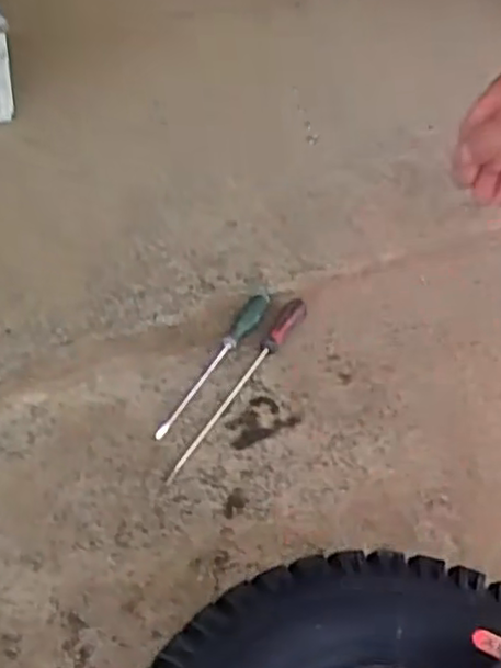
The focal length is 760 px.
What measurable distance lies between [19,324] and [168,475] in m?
0.337

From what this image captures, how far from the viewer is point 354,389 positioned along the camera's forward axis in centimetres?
115.5

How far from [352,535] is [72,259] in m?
0.613

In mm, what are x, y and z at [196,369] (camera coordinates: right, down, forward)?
(-81, 53, 1144)

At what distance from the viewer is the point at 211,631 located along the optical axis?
28.27 inches

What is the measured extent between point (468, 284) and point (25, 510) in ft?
2.797

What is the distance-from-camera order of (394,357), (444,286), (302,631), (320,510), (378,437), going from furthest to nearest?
1. (444,286)
2. (394,357)
3. (378,437)
4. (320,510)
5. (302,631)

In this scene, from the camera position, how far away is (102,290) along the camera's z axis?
121.4cm

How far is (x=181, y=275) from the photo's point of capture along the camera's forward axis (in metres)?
1.270

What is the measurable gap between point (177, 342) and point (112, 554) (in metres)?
0.384

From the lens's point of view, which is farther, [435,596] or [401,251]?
[401,251]

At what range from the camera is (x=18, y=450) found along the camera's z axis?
1.016 meters

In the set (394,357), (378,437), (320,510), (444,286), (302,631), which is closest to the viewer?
(302,631)

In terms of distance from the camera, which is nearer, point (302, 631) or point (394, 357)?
point (302, 631)

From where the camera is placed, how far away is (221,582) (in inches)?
35.70

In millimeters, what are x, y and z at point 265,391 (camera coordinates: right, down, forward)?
(22, 85, 1133)

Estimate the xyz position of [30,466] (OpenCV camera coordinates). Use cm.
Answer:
(-29.3, 17.6, 99.7)

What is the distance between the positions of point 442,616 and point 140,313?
0.644m

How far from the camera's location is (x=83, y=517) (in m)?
0.945

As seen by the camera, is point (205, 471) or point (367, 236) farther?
point (367, 236)

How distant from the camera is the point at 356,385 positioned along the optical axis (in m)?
1.161

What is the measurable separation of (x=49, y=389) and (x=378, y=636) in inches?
23.22

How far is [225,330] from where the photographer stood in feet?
4.032
